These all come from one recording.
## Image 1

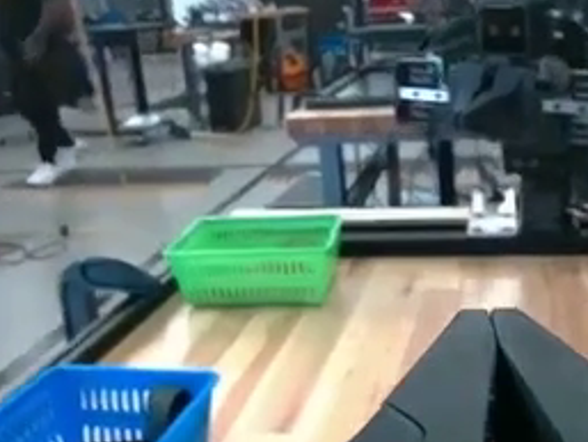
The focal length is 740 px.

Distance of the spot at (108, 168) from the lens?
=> Maybe 216.8 inches.
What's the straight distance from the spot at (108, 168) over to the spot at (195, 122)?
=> roughly 26.7 inches
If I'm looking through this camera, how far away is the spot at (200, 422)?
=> Approximately 17.3 inches.
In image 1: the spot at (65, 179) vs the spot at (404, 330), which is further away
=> The spot at (65, 179) is further away.
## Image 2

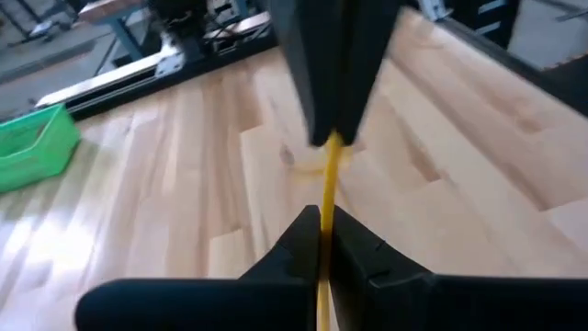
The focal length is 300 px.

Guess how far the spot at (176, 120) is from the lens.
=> About 17.5 inches from the camera.
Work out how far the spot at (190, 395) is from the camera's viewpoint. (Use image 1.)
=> 17.8 inches from the camera.
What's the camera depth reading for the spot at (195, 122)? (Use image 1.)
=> Around 220.0 inches.
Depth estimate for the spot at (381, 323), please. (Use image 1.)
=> Around 24.6 inches.
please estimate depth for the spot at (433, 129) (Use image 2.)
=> It's about 11.8 inches away.
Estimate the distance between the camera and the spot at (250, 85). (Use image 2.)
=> 17.9 inches, roughly.
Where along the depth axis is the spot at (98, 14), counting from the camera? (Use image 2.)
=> Close to 51.4 inches.
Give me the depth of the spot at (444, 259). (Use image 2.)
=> About 8.4 inches.
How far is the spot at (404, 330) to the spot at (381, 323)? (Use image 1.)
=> It's about 0.9 inches.
